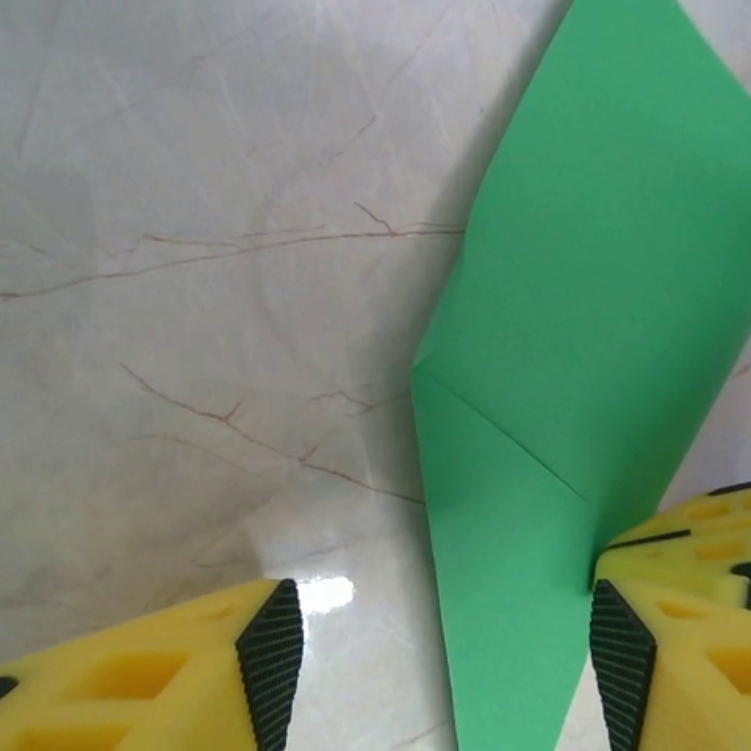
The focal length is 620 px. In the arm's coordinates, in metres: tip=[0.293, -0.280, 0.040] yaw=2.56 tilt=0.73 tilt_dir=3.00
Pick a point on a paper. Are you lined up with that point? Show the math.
Paper: pixel (621, 265)
Where the gripper would land if lowered straight down: (368, 560)
Error right in the image ~ 0.063 m
Error up in the image ~ 0.052 m
Image right, in the arm's axes = (cos(yaw), sin(yaw)) = (cos(2.56), sin(2.56)) = (-0.836, 0.549)
Image up, in the arm's axes = (-sin(yaw), cos(yaw)) = (-0.549, -0.836)
Move = error right * image right + error up * image up = 0.063 * (-0.836, 0.549) + 0.052 * (-0.549, -0.836) = (-0.081, -0.009) m
Target = tip + move = (0.293, -0.280) + (-0.081, -0.009) = (0.212, -0.289) m
Distance to move = sqrt((-0.081)**2 + (-0.009)**2) = 0.081 m
Lined up (within 0.02 m)? 0.081 >= 0.02, so no
